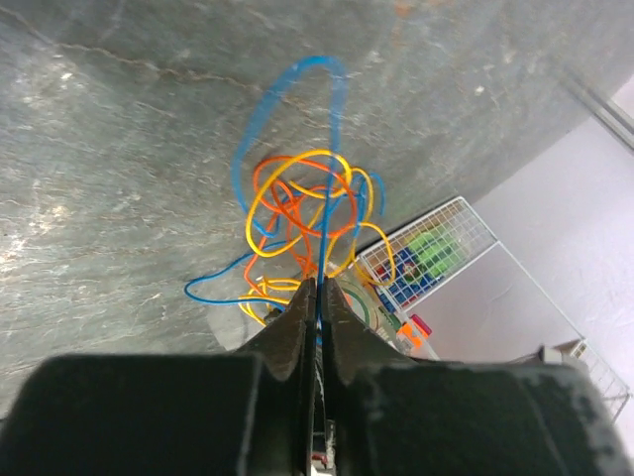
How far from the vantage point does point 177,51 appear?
98 mm

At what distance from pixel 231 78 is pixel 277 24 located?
0.021 meters

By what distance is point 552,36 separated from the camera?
0.247 m

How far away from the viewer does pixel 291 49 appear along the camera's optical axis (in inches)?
4.78

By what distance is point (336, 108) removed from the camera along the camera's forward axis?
0.166m

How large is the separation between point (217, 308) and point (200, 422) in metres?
0.285

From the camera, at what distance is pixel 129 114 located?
4.16 inches

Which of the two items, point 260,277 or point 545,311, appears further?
point 545,311

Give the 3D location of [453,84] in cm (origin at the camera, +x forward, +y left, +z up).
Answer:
(21.8, -7.3, 8.7)

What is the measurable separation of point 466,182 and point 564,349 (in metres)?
0.243

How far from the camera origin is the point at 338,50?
135mm

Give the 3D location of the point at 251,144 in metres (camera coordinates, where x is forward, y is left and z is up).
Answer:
(0.151, 0.028, 0.037)

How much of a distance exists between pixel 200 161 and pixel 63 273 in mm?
68

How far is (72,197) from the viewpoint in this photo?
11.8 cm

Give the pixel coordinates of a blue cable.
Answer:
(335, 127)

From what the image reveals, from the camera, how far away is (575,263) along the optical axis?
27.54 inches

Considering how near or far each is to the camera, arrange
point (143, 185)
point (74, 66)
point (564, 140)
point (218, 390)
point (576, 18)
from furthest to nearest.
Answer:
1. point (564, 140)
2. point (576, 18)
3. point (143, 185)
4. point (74, 66)
5. point (218, 390)

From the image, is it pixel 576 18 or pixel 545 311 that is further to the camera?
pixel 545 311
